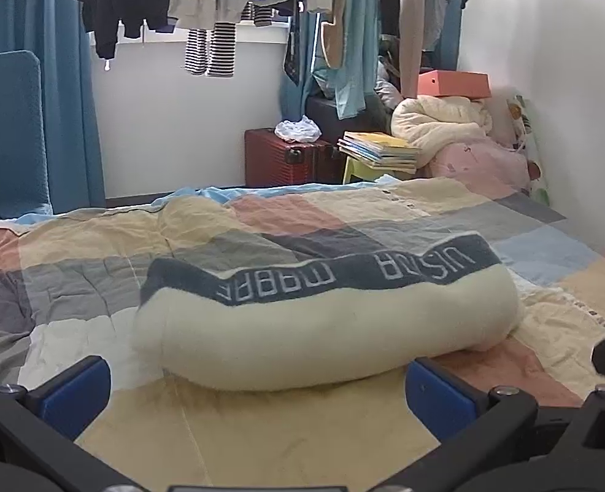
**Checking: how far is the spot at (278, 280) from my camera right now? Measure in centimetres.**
From the lens, the spot at (278, 280) is about 52.9 cm away.

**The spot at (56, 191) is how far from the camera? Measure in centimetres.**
The distance from the camera to the spot at (56, 191) is 204.7 cm.

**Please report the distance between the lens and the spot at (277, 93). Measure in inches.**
From the lens, the spot at (277, 93) is about 103.5 in away.

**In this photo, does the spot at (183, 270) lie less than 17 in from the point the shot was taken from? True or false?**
false

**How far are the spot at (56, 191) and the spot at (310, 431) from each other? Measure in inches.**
The 3D distance between the spot at (56, 191) and the spot at (310, 431) comes to 81.9 in.

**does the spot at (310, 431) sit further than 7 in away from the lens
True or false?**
true

